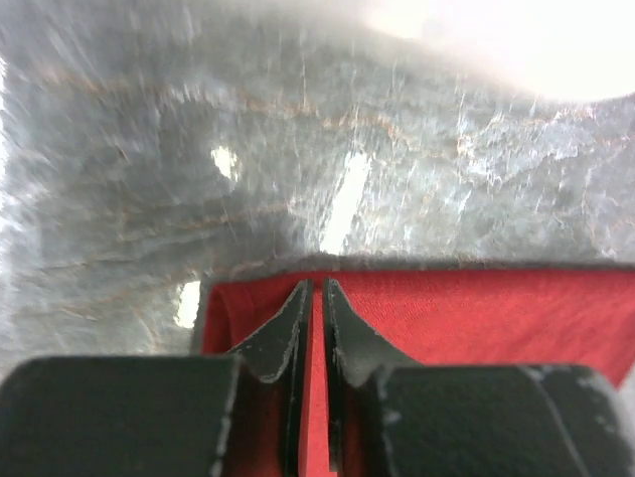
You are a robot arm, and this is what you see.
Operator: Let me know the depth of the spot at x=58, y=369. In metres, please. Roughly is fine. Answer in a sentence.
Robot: The depth of the spot at x=58, y=369 is 0.03 m.
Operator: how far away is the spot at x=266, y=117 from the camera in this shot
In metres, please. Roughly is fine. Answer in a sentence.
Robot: Measured from the camera, the spot at x=266, y=117 is 0.13 m away.
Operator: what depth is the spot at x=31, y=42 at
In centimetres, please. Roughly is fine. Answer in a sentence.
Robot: Along the camera's viewing axis, the spot at x=31, y=42 is 10 cm out.
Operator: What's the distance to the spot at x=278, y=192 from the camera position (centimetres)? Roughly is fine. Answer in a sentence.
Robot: Seen from the camera, the spot at x=278, y=192 lies at a depth of 14 cm.
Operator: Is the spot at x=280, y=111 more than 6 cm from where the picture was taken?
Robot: Yes
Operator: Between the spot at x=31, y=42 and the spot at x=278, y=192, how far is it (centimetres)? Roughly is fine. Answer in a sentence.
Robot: The actual distance between the spot at x=278, y=192 and the spot at x=31, y=42 is close to 8 cm.
